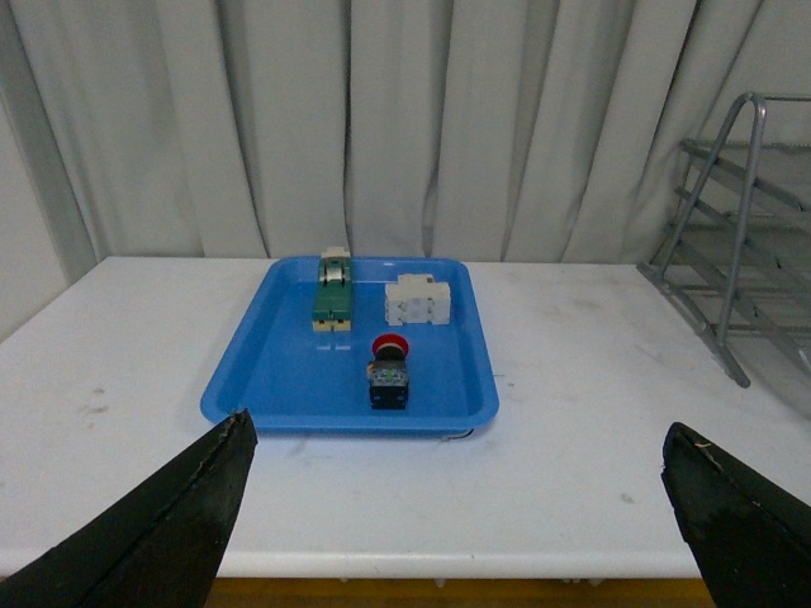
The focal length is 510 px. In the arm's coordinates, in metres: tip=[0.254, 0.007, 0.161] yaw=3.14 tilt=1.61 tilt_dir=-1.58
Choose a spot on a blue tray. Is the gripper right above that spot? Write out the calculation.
Blue tray: pixel (297, 376)
Spot straight below the gripper: below the picture
Error right in the picture ≈ -0.114 m
Error up in the picture ≈ 0.358 m
Picture right, in the arm's axes = (cos(yaw), sin(yaw)) = (cos(3.14), sin(3.14)) = (-1.000, 0.002)
Picture up, in the arm's axes = (-sin(yaw), cos(yaw)) = (-0.002, -1.000)
Move = error right * picture right + error up * picture up = -0.114 * (-1.000, 0.002) + 0.358 * (-0.002, -1.000) = (0.113, -0.358) m
Goal = tip + move = (0.254, 0.007) + (0.113, -0.358) = (0.367, -0.351) m
Distance to move = sqrt(0.113^2 + (-0.358)^2) = 0.375 m
Lined up (within 0.02 m)? 0.375 >= 0.02, so no
